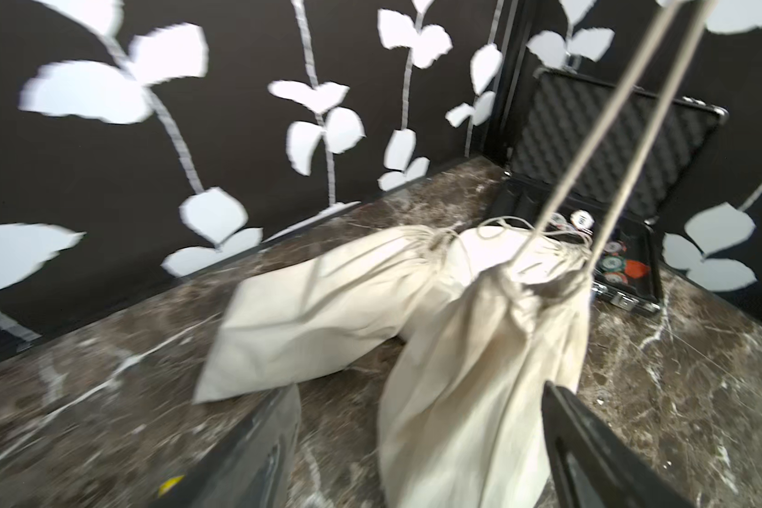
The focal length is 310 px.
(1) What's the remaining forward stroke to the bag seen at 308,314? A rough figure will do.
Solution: approximately 20 cm
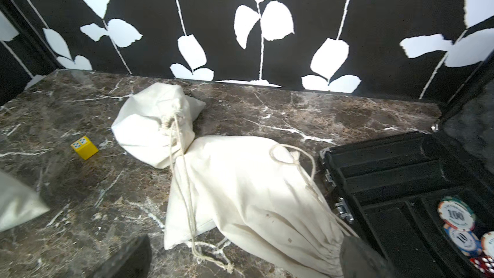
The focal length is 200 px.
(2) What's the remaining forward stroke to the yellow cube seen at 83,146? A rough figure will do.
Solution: approximately 27 cm
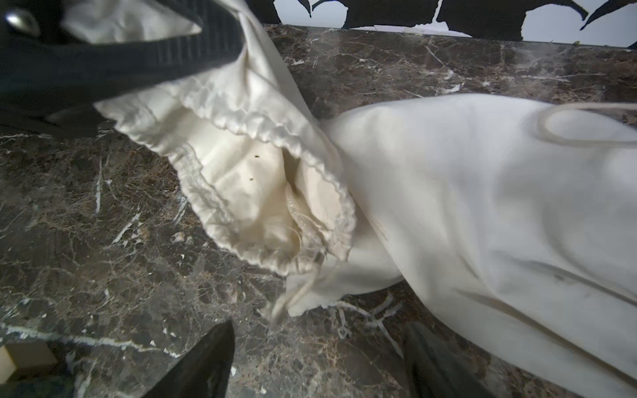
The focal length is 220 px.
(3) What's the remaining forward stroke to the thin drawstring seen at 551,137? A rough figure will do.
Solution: approximately 6 cm
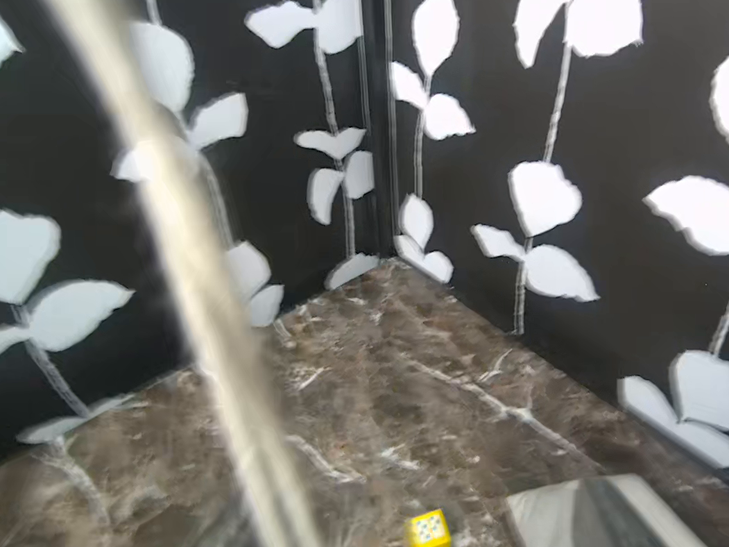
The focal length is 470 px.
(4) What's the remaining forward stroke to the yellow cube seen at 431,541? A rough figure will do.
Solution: approximately 20 cm
